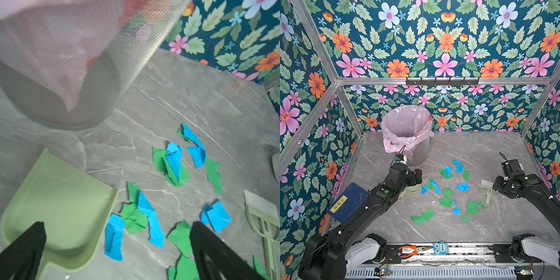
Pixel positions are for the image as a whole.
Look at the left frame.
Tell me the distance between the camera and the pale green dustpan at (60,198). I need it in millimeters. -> ~227 millimetres
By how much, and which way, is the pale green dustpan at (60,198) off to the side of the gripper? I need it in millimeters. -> 84 millimetres to the left
